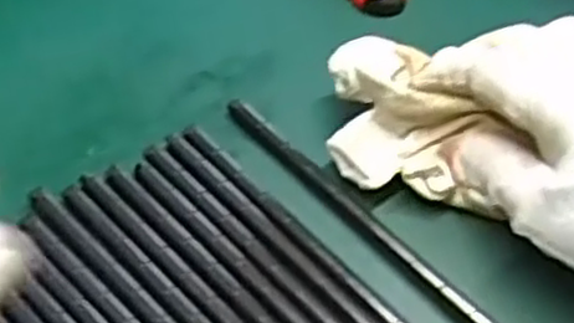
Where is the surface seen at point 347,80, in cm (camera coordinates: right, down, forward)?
(2.4, -3.3, 35.2)

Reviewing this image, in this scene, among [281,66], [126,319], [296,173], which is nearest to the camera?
[126,319]

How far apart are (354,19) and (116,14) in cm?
11.2

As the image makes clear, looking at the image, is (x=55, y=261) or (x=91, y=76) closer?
(x=55, y=261)

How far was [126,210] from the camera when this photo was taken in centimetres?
33.1

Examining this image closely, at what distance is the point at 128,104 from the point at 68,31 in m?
0.059

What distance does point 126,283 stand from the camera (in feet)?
1.026

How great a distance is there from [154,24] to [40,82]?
0.061 meters

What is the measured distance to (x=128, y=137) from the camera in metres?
0.356

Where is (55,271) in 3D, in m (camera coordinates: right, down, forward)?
(-0.082, 0.039, 0.312)

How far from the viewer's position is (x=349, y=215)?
340mm

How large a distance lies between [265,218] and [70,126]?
0.305 feet

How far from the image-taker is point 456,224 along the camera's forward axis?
347 mm

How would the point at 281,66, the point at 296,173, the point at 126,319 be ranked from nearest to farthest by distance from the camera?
the point at 126,319
the point at 296,173
the point at 281,66

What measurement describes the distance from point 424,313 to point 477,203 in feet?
0.167

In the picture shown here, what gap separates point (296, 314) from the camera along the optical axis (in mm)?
310

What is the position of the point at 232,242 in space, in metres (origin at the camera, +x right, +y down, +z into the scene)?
(-0.020, 0.030, 0.326)

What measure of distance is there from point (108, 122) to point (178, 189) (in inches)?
1.89

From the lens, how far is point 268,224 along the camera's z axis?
0.333 metres

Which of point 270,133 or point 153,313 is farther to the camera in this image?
point 270,133

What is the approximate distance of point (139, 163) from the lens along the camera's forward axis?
34.6cm

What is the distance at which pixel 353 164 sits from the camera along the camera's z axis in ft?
1.124

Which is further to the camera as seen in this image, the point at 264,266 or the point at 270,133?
the point at 270,133
